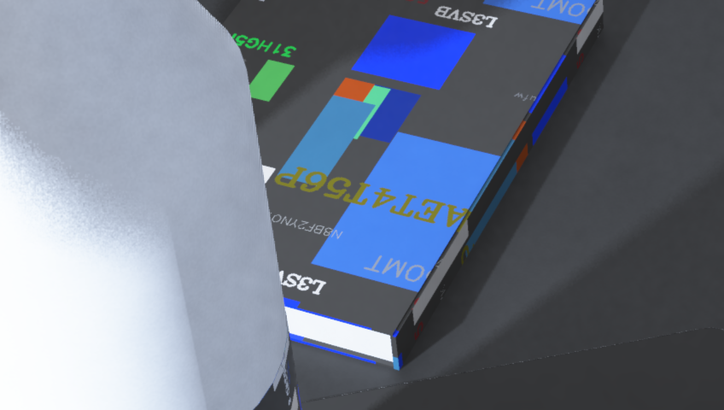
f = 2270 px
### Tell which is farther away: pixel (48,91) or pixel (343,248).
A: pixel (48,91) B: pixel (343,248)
B

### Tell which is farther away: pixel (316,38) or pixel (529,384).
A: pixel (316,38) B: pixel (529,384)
A

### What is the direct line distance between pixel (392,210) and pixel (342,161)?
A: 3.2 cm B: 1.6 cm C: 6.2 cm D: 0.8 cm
A

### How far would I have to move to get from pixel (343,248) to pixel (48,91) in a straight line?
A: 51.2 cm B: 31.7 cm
B

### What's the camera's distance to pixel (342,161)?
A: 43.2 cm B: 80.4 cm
B

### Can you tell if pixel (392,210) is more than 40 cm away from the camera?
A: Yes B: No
A

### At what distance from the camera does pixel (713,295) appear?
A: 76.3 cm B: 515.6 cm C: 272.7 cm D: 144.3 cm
A

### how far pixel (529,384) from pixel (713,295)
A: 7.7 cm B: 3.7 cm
A

